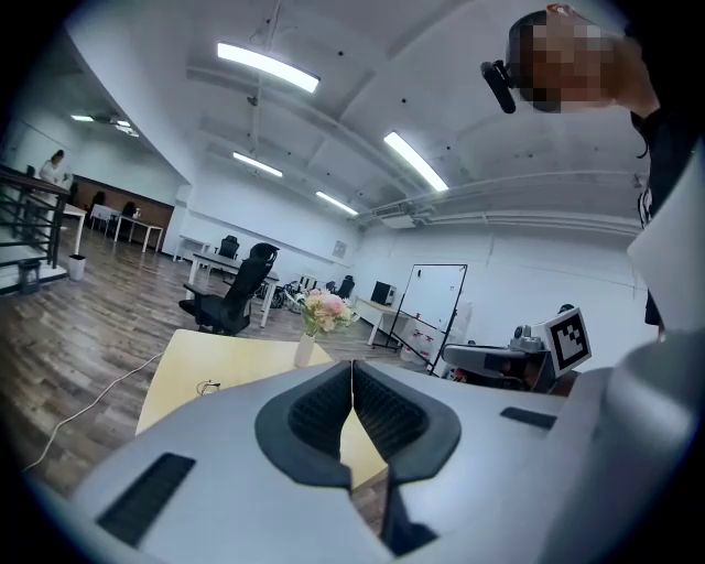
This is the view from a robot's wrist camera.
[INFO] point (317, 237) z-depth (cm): 569
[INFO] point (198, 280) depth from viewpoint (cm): 284
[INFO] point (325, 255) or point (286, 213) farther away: point (325, 255)
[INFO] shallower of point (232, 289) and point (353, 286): point (232, 289)
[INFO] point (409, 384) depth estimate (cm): 7
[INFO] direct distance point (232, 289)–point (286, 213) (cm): 458
